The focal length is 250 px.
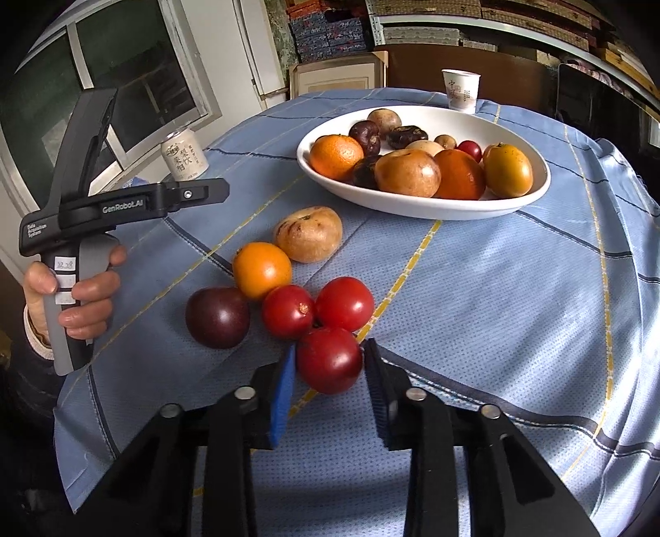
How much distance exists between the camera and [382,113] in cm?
25.2

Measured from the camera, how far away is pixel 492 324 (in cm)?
12.5

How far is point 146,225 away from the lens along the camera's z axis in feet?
0.978

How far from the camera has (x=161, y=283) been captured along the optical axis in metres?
0.203

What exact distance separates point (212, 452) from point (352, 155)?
214 mm

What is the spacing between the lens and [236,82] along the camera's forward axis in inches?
41.54

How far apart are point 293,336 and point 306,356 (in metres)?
0.025

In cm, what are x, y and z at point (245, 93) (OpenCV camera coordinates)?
(-51.2, -111.0, 113.9)

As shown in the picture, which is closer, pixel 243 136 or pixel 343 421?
pixel 343 421

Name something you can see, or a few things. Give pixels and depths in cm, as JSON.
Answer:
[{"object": "white oval dish", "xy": [413, 207], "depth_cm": 14.8}, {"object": "red tomato", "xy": [329, 359], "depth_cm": 10.5}, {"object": "counter", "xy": [495, 310], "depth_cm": 12.9}]

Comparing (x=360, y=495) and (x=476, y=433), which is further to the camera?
(x=360, y=495)

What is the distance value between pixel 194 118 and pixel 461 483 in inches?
64.15

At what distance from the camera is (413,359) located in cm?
12.4

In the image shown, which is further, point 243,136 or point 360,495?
point 243,136

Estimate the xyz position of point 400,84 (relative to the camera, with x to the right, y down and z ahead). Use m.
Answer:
(0.350, -1.007, 0.973)

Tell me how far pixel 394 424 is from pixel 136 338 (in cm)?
20.8

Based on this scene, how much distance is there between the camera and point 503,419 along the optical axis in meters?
0.060

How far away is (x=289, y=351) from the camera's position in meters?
0.108
